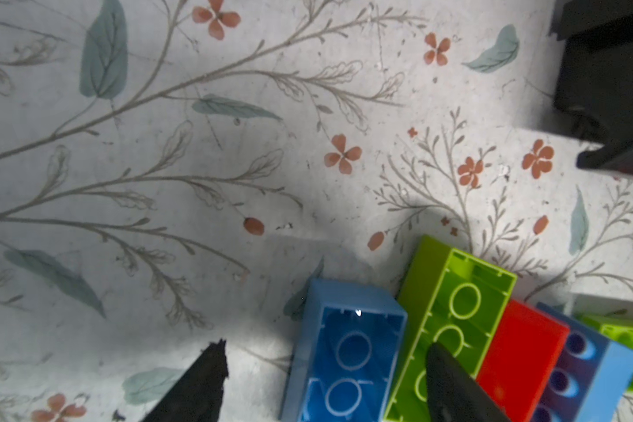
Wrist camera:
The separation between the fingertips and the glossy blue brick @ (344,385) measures 0.7 inches.
